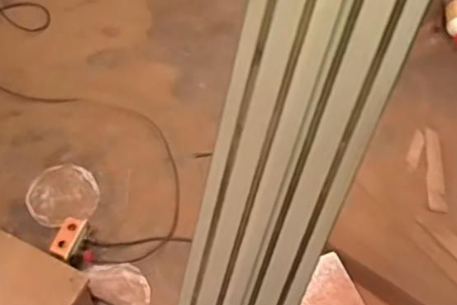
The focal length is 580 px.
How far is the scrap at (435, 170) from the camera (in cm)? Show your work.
Opposite edges: (429, 128), (438, 212)
Physical size ≈ 22.0 cm
Apparent size = √((438 − 429)² + (212 − 128)²) = 84 px
Distance = focal length × physical size / apparent size = 580 × 22.0 / 84 = 151.9 cm
